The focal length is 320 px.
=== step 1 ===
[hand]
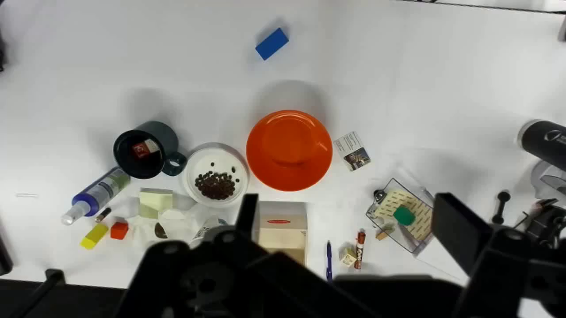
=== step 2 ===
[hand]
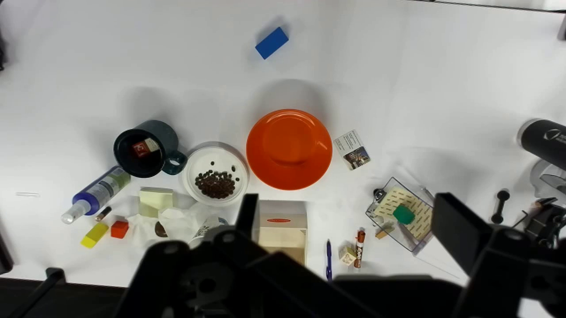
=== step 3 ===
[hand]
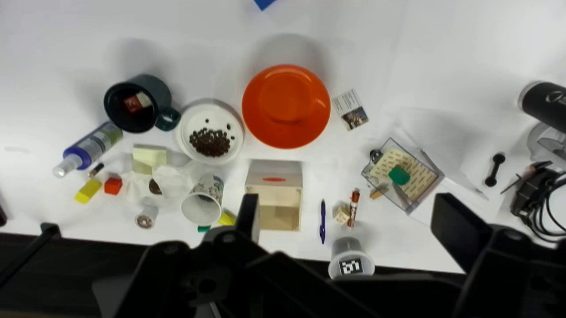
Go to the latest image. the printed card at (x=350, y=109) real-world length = 8.1 centimeters.
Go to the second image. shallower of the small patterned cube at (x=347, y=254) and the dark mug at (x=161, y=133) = The dark mug.
